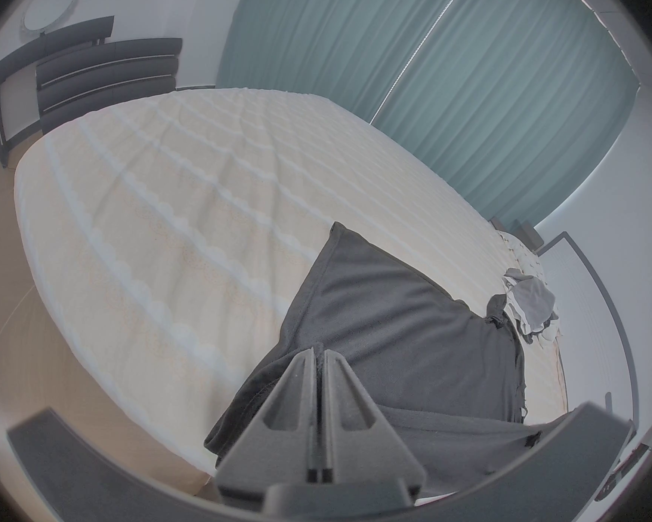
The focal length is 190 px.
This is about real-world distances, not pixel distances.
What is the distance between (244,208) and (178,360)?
0.18 m

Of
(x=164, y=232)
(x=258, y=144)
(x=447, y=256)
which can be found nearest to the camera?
(x=164, y=232)

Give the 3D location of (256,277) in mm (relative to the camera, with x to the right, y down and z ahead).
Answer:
(-69, 16, 185)

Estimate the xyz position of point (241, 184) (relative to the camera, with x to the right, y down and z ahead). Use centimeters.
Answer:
(-11.7, -10.8, 24.6)

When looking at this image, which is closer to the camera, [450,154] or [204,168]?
[204,168]

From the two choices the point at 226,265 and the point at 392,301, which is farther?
the point at 392,301

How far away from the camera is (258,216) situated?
0.23m

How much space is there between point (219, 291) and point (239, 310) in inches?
1.02

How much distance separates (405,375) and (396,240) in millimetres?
230

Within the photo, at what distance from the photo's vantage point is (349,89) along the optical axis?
3.806ft

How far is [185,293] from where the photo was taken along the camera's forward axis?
0.471ft

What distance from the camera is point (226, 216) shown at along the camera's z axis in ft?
0.68

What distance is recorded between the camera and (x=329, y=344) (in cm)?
17.7

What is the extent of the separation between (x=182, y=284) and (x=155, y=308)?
0.104 feet

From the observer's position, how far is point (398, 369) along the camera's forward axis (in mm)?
193

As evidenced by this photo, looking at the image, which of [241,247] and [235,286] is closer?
[235,286]

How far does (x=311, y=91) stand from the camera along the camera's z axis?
4.118 feet

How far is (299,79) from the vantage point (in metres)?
1.21

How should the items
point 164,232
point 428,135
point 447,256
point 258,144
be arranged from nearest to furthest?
point 164,232 → point 258,144 → point 447,256 → point 428,135

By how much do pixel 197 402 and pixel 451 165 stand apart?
1.80 meters

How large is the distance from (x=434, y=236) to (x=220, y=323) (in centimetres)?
48.3

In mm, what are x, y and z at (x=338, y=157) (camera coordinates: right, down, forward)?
(32, -257, 447)

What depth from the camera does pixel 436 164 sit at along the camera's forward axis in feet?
4.32
